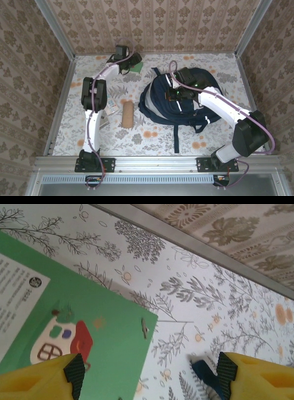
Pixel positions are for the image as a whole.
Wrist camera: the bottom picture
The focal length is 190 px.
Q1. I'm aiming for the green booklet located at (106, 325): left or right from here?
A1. Left

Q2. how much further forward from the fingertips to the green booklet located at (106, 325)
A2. 4.7 centimetres

